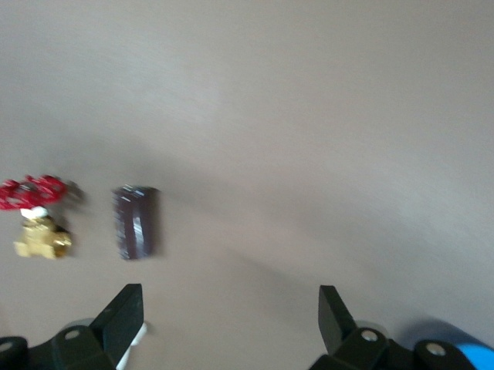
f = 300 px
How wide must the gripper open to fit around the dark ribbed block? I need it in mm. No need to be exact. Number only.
35

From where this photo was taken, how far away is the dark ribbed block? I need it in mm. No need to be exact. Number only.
255

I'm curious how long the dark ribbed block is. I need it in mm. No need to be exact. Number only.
63

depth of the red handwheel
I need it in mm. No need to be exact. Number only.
249

